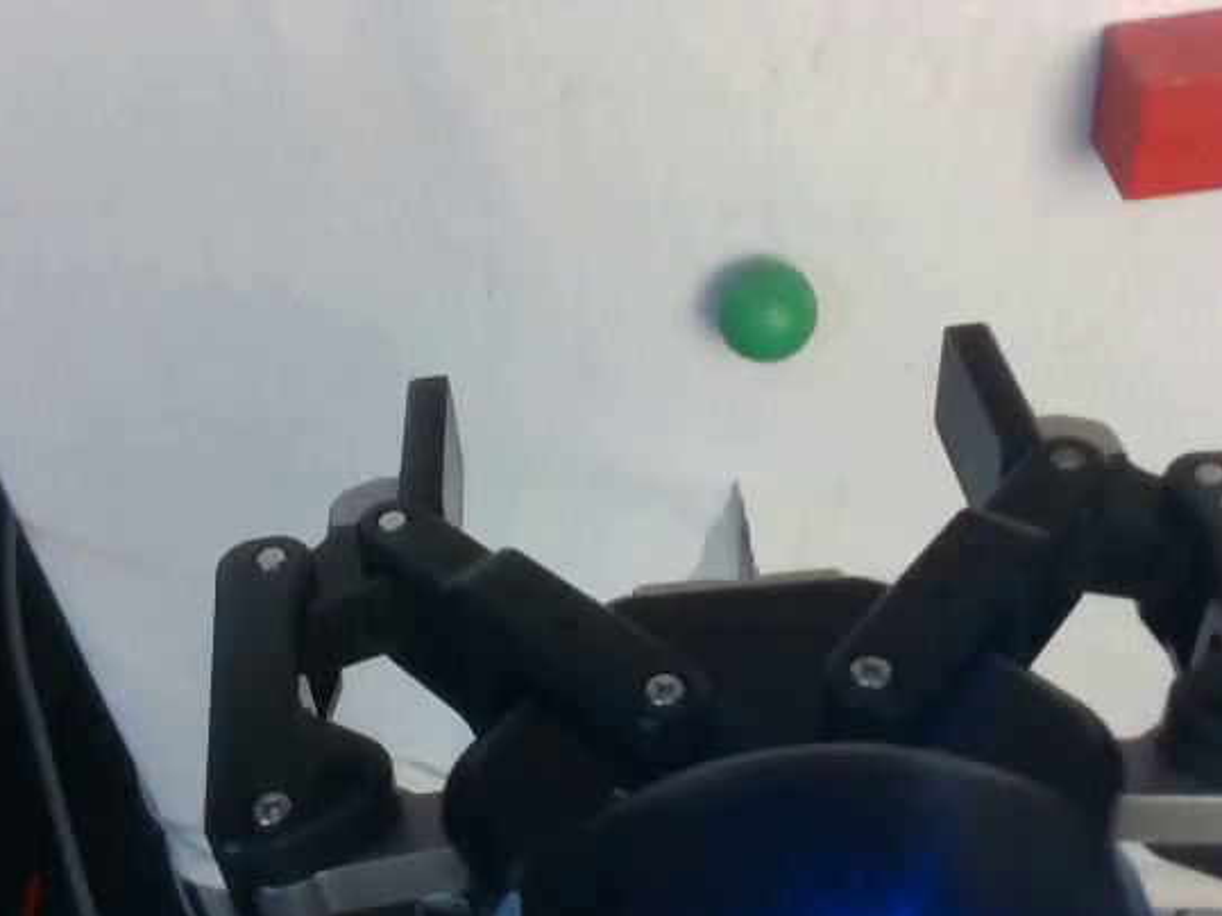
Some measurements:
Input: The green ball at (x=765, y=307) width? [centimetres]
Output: 4.2 centimetres
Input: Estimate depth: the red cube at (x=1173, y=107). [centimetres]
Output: 50.1 centimetres
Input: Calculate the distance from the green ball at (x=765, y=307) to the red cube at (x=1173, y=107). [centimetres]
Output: 16.5 centimetres
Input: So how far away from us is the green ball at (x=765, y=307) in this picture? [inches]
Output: 22.9 inches
